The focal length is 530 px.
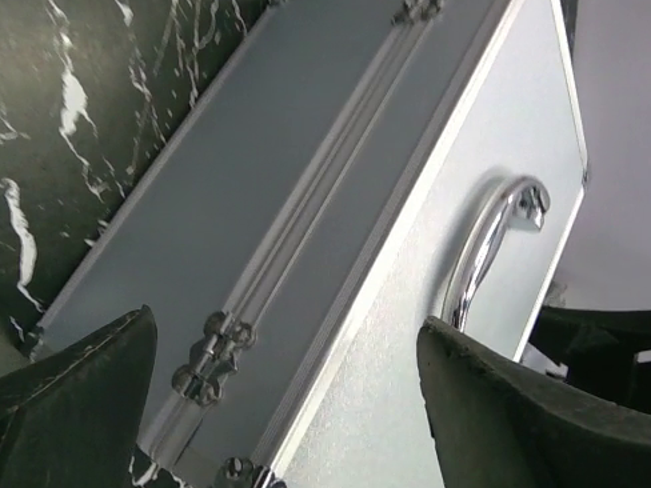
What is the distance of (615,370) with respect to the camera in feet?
1.151

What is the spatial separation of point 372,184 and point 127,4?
16.2 cm

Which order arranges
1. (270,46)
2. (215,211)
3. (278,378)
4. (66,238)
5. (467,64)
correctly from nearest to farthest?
(278,378) → (467,64) → (215,211) → (66,238) → (270,46)

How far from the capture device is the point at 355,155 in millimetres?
195

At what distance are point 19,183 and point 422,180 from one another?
17.4cm

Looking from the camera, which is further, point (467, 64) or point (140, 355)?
point (467, 64)

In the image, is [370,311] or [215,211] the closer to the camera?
[370,311]

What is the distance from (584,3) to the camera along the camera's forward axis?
0.755 m

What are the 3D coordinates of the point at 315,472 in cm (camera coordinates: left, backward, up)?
(0.3, -15.7, -7.0)

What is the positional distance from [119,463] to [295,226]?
10.0cm

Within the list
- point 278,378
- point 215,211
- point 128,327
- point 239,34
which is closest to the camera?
point 128,327

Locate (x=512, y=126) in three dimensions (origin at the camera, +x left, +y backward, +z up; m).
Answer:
(-0.078, -0.225, 0.049)

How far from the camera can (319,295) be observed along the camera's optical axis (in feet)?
0.540

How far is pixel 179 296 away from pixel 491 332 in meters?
0.144

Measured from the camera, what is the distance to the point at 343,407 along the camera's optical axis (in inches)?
6.44

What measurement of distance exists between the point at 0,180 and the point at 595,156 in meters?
0.808

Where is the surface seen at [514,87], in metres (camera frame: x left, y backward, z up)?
(-0.077, -0.219, 0.064)

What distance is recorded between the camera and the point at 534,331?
365mm

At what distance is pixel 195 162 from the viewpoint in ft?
0.821

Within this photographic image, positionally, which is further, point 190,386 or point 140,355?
point 190,386

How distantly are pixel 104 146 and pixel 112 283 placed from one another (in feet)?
0.234

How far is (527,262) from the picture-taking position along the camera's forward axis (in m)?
0.268

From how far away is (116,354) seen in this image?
0.371 ft
